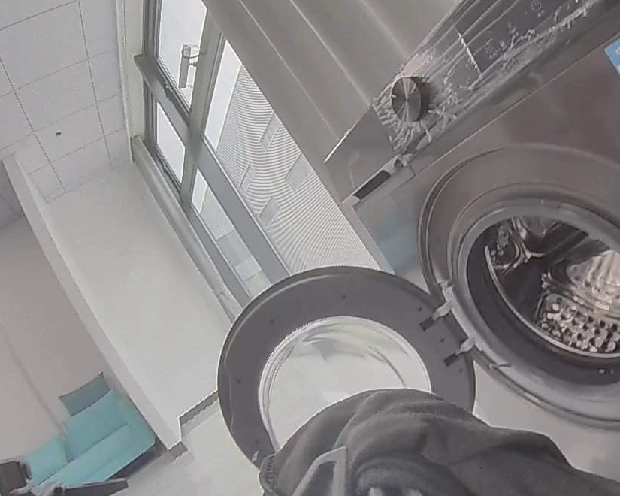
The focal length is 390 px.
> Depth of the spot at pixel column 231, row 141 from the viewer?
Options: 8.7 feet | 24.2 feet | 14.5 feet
8.7 feet
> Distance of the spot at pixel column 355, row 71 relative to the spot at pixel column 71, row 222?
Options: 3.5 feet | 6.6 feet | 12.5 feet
12.5 feet
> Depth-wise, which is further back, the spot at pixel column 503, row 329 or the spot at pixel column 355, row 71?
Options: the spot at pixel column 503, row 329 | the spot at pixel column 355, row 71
the spot at pixel column 355, row 71
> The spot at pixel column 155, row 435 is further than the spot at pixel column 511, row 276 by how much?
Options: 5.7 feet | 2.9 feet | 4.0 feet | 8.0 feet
8.0 feet
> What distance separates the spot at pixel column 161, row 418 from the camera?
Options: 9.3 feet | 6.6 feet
9.3 feet
